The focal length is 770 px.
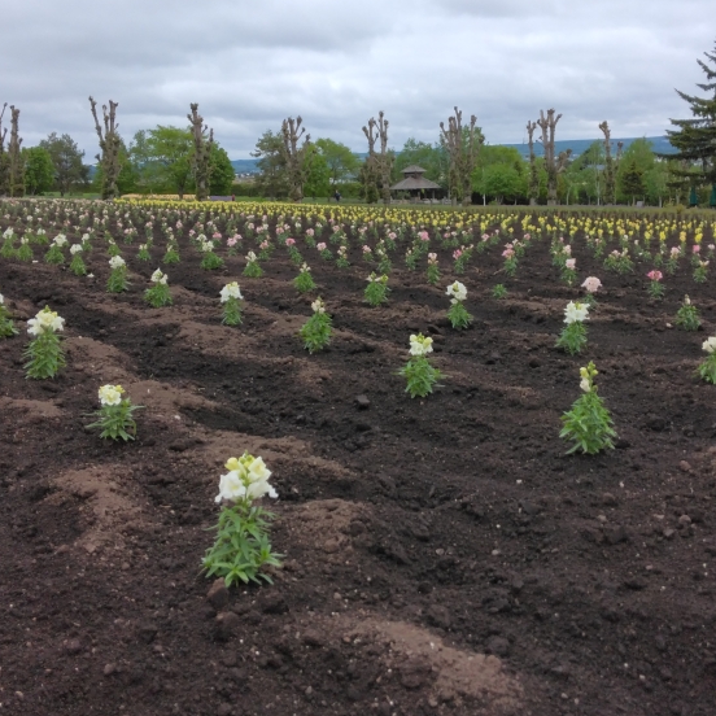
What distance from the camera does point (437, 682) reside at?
11.3ft

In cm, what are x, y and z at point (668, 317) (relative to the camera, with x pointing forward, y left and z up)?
(1054, -435, 57)

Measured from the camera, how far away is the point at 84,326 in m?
10.5

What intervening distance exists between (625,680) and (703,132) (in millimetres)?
55113

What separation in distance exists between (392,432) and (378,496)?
4.12 feet

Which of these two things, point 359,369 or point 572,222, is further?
point 572,222

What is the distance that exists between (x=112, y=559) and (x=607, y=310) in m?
8.48

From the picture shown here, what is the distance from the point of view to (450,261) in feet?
57.9

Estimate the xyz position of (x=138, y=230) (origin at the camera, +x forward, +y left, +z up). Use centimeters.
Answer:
(2473, 700, 410)

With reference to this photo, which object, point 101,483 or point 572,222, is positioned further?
point 572,222

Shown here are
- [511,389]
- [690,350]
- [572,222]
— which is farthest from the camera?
[572,222]

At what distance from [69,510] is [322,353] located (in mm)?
4144

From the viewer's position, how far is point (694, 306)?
11025mm

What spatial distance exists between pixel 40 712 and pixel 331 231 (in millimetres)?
21671

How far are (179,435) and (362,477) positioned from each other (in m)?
1.58

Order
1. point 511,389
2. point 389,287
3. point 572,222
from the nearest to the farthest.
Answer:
point 511,389 < point 389,287 < point 572,222

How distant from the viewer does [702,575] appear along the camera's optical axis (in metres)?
4.21

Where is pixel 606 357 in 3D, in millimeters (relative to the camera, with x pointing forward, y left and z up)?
(8464, -2775, 9)

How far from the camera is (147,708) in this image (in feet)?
11.1

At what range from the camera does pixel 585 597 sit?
4.12 metres

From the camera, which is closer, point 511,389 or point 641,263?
point 511,389

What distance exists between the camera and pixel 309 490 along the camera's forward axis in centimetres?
532

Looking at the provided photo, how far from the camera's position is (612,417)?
21.7 feet
